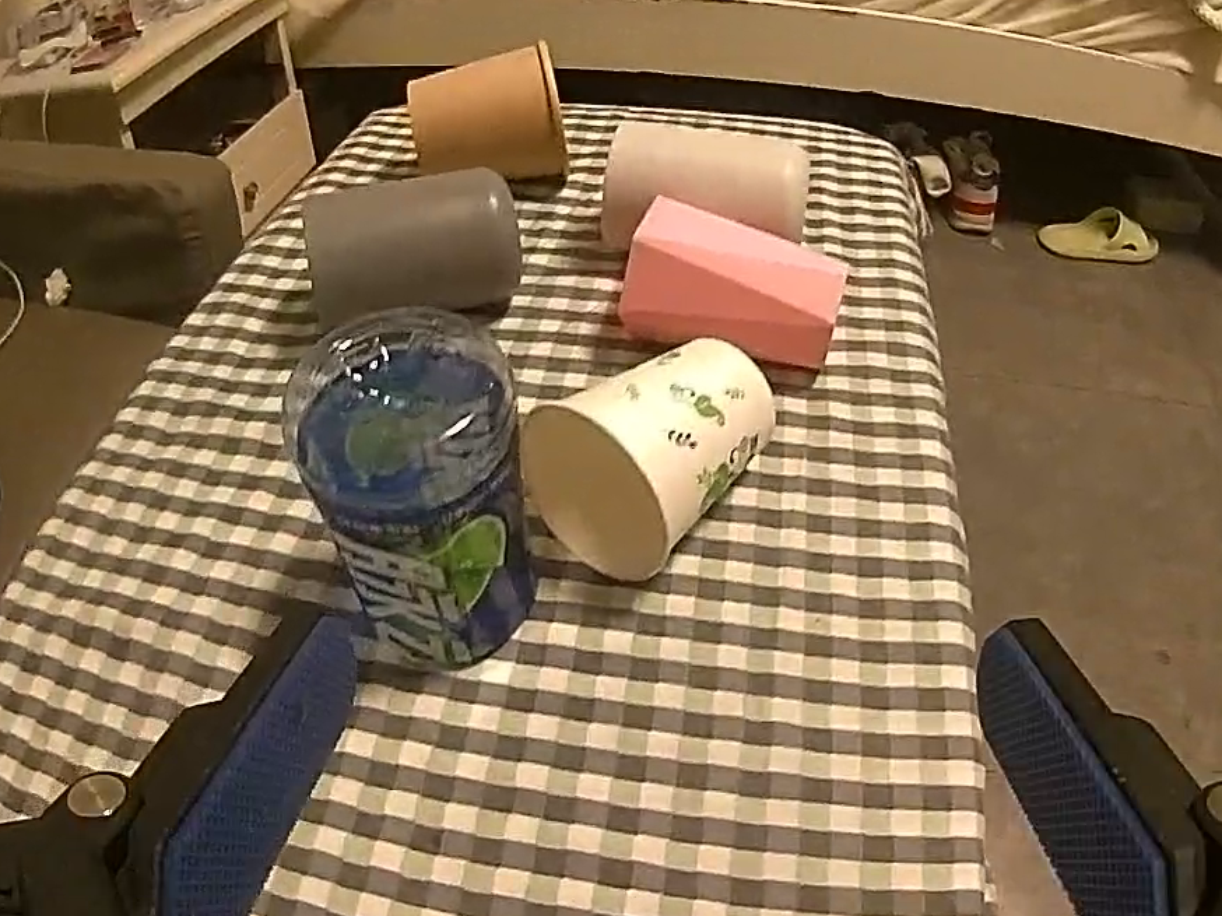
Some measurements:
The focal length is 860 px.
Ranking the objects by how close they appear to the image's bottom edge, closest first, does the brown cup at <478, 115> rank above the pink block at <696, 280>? No
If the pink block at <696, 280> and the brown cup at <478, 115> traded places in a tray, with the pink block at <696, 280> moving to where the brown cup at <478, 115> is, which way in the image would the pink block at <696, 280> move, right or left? Left
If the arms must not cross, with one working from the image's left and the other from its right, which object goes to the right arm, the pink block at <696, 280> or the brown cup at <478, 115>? The pink block
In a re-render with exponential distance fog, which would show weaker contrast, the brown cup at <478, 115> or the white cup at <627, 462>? The brown cup
